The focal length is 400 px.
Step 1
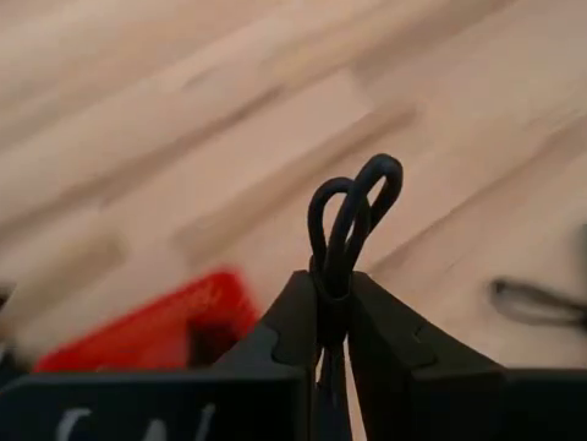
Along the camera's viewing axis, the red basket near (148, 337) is 22.4 cm out.
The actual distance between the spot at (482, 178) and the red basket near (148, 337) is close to 25.1 cm.
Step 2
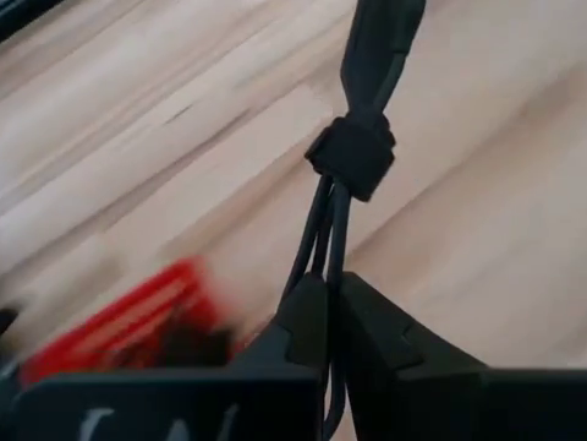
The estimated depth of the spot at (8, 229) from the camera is 31.8 cm.
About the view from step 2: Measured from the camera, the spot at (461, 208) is 27.7 cm away.
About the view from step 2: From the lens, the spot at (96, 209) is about 31.4 cm away.
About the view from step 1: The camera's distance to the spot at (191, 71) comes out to 29.1 cm.
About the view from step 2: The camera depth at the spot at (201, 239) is 29.5 cm.
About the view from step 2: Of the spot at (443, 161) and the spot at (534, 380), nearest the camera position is the spot at (534, 380).
